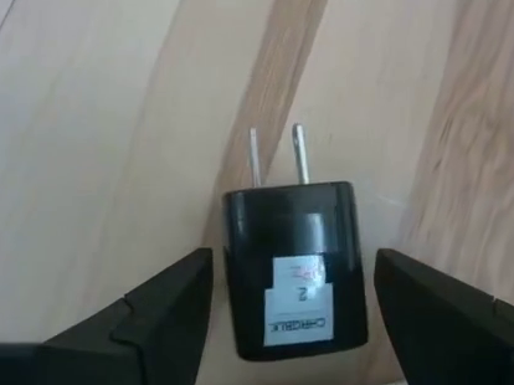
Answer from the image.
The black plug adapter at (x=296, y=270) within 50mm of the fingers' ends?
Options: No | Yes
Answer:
Yes
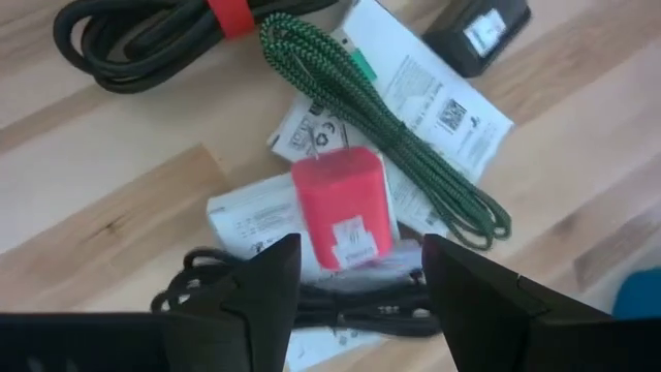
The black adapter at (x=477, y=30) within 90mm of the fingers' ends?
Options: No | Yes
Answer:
No
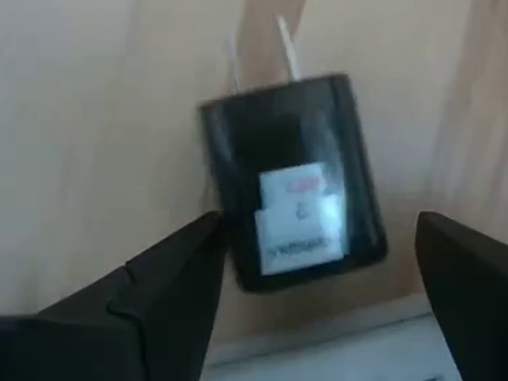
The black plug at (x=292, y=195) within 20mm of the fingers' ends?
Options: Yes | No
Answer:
No
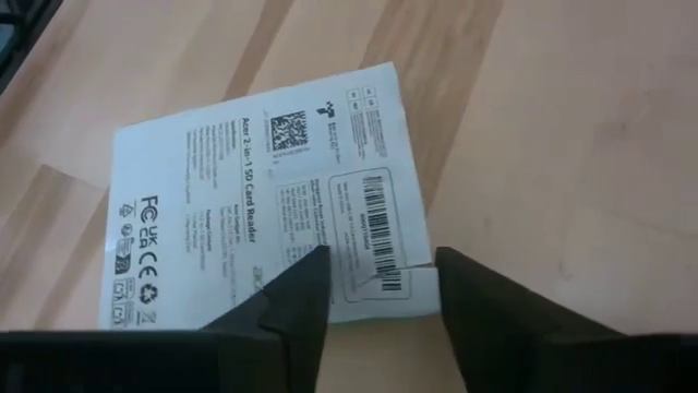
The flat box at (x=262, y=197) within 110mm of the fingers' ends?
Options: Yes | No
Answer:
Yes
